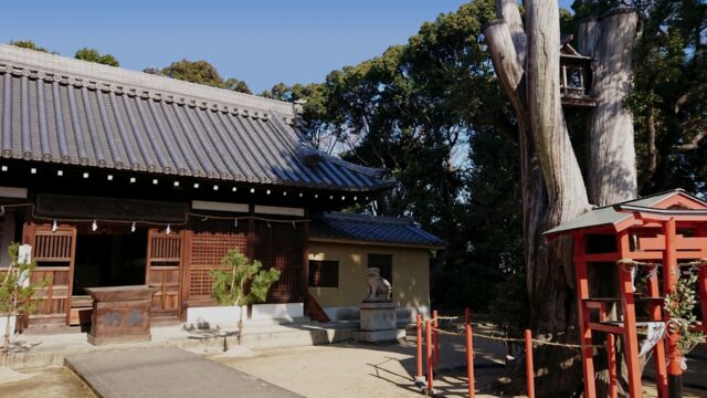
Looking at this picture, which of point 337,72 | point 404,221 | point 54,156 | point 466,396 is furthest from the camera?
point 337,72

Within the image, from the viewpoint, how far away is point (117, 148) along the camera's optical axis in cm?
979

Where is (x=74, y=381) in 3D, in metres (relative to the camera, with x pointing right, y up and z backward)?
(-3.93, -2.58, -6.94)

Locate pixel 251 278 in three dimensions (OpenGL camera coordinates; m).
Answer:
(-2.23, -1.72, -10.74)

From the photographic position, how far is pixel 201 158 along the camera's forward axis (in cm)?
1068

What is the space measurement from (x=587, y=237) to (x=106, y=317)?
796 cm

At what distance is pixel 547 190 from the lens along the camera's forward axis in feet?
22.6

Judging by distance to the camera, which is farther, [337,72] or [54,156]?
[337,72]

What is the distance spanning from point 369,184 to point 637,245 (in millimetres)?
7278

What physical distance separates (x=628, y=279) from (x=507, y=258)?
16.8 m

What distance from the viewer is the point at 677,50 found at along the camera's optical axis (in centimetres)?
671

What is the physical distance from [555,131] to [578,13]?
9.93 meters

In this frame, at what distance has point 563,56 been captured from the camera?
7.11m

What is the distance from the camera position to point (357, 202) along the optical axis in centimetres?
1282

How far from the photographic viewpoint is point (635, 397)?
16.4 ft

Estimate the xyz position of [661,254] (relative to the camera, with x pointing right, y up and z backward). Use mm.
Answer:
(3328, -604, -5324)

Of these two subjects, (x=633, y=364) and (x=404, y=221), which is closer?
(x=633, y=364)

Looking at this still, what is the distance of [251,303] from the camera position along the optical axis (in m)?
11.2

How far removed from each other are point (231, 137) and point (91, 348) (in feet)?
19.2

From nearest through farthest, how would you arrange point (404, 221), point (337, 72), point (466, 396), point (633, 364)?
1. point (633, 364)
2. point (466, 396)
3. point (404, 221)
4. point (337, 72)

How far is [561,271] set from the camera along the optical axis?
21.7ft

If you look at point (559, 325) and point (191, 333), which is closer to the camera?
point (559, 325)

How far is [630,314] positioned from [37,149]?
9.37m
